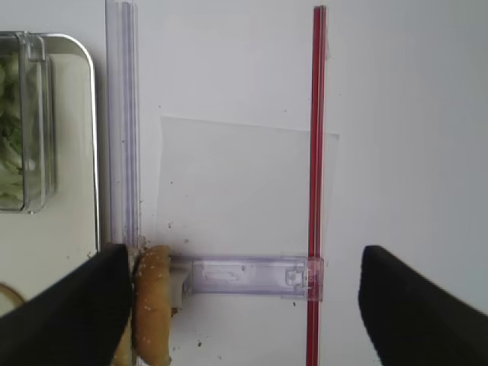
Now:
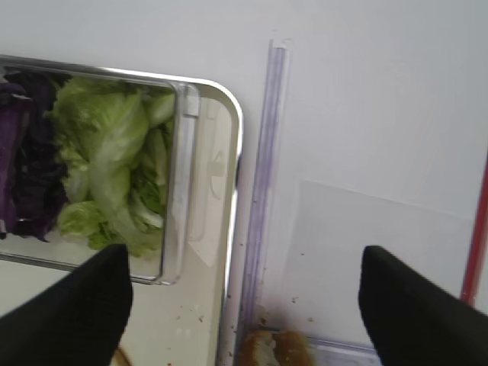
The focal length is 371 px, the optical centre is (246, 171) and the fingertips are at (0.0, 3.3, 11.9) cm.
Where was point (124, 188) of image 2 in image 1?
out of view
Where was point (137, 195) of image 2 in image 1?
[7, 142]
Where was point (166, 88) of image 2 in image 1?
[10, 40]
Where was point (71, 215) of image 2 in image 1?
out of view
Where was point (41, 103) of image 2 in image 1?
out of view
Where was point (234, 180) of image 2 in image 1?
[94, 123]
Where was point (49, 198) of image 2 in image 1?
out of view
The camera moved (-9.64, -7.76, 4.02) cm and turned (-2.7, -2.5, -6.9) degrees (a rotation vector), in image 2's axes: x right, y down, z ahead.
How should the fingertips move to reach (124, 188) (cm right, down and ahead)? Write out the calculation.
Same point in image 1: out of view, so can't triangulate
Depth by eye ≈ 25.2 cm
Right of the camera = (x − centre x) × depth ÷ focal length = (124 − 246) × 25.2 ÷ 371 = -8.3 cm
Down from the camera = (y − centre y) × depth ÷ focal length = (188 − 171) × 25.2 ÷ 371 = 1.2 cm
Offset = (right, down, depth) − fingertips = (-8.3, 1.2, 25.2) − (0.0, 3.3, 11.9) = (-8.3, -2.1, 13.3) cm
Is that point where the fingertips would close? no
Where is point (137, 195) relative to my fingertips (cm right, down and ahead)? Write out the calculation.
Same point in image 1: (7, 142)
Lens distortion: small
With the camera's turn undone = (7, 142) rotated by (2.7, 2.5, 6.9) degrees = (34, 98)
Shift in x = 34 − 137 = -103 px
Pixels from centre = 34 − 246 = -212 px
Depth = (focal length × move right − pixels from centre × move ahead) ÷ shift = (371 × (-9.64) − (-212) × 4.02) ÷ (-103) = (-3576.44 − (-852.24)) ÷ (-103) = -2724.2 ÷ (-103) = 26.4 cm
Right of the camera = (x − centre x) × depth ÷ focal length = (137 − 246) × 26.4 ÷ 371 = -7.8 cm
Down from the camera = (y − centre y) × depth ÷ focal length = (195 − 171) × 26.4 ÷ 371 = 1.7 cm
Offset = (right, down, depth) − fingertips = (-7.8, 1.7, 26.4) − (0.0, 3.3, 11.9) = (-7.8, -1.6, 14.5) cm
Is that point where the fingertips would close? no
